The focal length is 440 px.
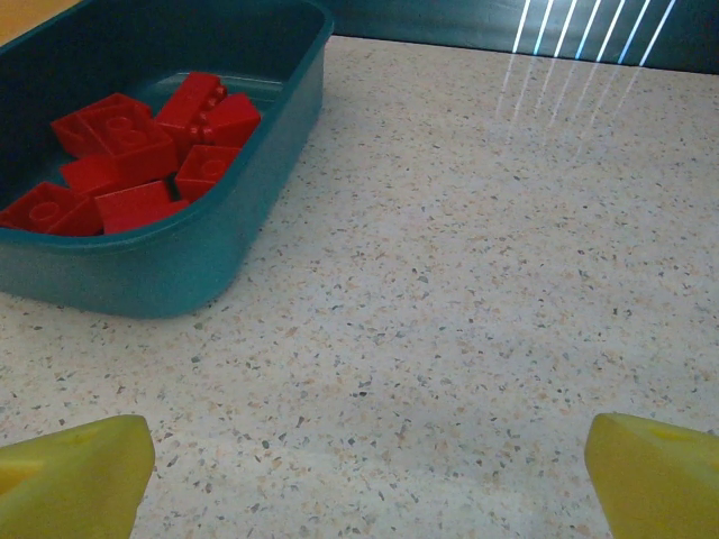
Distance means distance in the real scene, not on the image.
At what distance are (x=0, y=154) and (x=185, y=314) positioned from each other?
0.140 metres

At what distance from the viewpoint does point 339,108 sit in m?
0.327

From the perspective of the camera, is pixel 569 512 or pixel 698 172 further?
pixel 698 172

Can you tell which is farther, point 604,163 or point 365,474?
point 604,163

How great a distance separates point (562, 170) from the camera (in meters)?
0.285

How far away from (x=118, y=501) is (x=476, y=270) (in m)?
0.186

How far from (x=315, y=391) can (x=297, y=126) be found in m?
0.150

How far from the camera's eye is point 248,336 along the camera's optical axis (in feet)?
0.656

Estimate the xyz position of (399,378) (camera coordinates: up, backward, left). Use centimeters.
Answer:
(-4.5, -18.8, -1.6)

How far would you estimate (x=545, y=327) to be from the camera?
20.6 cm

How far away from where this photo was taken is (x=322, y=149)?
29.3cm

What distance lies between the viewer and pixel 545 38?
1.253 feet

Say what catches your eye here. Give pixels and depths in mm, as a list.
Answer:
- teal tray [146, 281]: 171 mm
- red bricks [134, 158]: 227 mm

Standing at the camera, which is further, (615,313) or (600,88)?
(600,88)

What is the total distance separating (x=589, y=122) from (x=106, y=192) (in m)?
0.327

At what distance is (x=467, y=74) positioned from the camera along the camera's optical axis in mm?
366

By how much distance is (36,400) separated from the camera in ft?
0.584

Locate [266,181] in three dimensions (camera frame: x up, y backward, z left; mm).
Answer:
(46, -217, 47)
